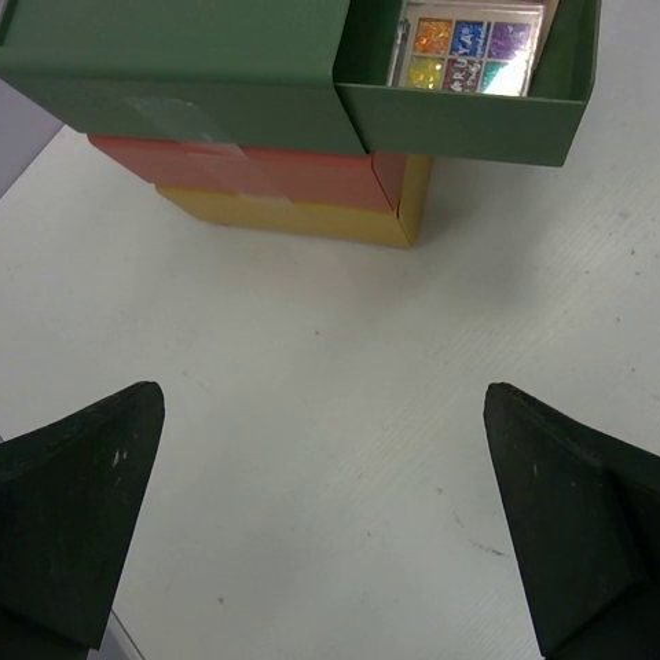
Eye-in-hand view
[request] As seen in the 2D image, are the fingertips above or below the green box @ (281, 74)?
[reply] below
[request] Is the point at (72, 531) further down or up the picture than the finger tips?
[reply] down
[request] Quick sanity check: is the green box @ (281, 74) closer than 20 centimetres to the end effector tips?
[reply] yes
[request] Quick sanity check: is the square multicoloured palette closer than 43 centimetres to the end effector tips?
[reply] yes
